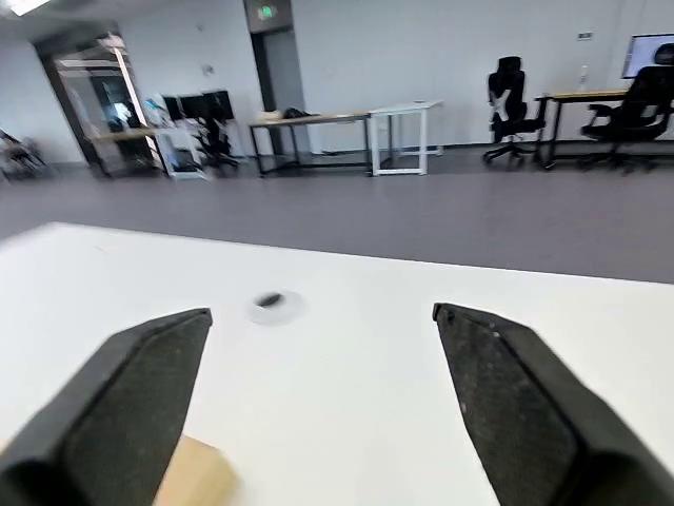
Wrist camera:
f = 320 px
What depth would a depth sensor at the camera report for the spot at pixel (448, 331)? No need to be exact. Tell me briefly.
9cm from the camera.
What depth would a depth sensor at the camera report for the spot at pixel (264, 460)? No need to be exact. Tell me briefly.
18cm from the camera.
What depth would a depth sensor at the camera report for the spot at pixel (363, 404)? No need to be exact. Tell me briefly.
21cm from the camera.
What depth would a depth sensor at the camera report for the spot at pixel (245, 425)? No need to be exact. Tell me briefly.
20cm from the camera.
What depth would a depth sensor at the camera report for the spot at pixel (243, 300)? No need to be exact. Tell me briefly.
32cm from the camera.
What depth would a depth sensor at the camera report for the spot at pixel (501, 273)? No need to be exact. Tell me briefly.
31cm from the camera.
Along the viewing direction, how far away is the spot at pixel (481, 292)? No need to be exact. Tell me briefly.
I'd say 29cm.
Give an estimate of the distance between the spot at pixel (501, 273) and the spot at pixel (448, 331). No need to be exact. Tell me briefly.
About 25cm, straight-line.
